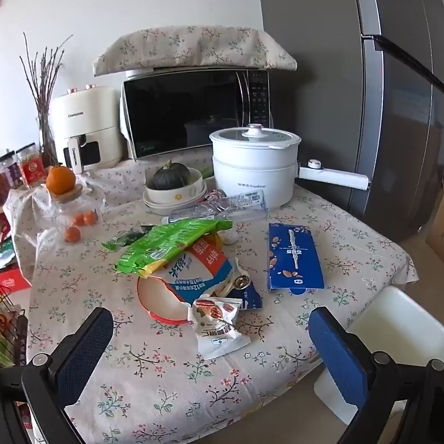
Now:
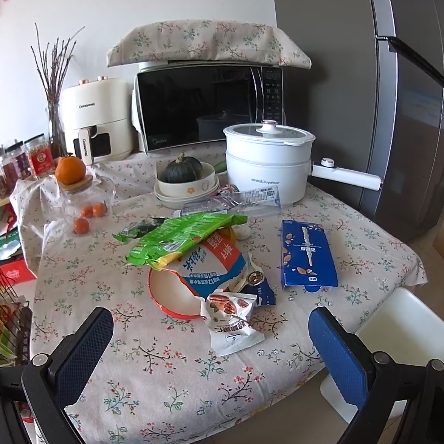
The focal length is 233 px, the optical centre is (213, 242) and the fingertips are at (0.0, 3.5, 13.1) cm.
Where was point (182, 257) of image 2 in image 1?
[167, 264]
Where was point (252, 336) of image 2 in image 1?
[237, 339]
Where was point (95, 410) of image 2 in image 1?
[89, 413]
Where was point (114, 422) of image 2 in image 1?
[108, 424]
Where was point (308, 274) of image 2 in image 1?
[294, 277]
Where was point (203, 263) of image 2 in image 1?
[189, 270]
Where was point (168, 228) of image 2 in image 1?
[156, 235]
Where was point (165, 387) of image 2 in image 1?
[155, 390]
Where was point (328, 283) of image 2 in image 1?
[314, 285]
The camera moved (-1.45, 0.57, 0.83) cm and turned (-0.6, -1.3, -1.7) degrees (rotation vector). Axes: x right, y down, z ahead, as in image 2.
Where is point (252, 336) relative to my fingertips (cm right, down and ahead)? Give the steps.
In image 1: (237, 339)
Lens distortion: small
Corrected for the turn = (237, 339) rotated by (0.6, 1.3, 1.7) degrees = (239, 337)
Parallax in x = 239 - 252 = -13 px
Pixels from centre = 239 - 213 = 26 px
Depth = (focal length × move right - pixels from centre × move ahead) / parallax = (233 × (-1.45) - 26 × 0.83) / (-13) = (-337.85 - 21.58) / (-13) = -359.43 / (-13) = 27.6 cm
Right of the camera ≈ 4.9 cm
Down from the camera ≈ 11.9 cm
From the fingertips = (right, down, depth) - fingertips = (4.9, 11.9, 27.6) - (0.0, 3.5, 13.1) = (4.9, 8.4, 14.5) cm
If I closed now, would that point be between the fingertips? no
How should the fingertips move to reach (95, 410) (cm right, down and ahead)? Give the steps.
In image 1: (89, 413)
Lens distortion: too large to triangulate
Estimated depth ≈ 20.7 cm
Right of the camera ≈ -14.9 cm
Down from the camera ≈ 21.2 cm
From the fingertips = (right, down, depth) - fingertips = (-14.9, 21.2, 20.7) - (0.0, 3.5, 13.1) = (-14.9, 17.7, 7.6) cm
If I closed now, would that point be between the fingertips? no
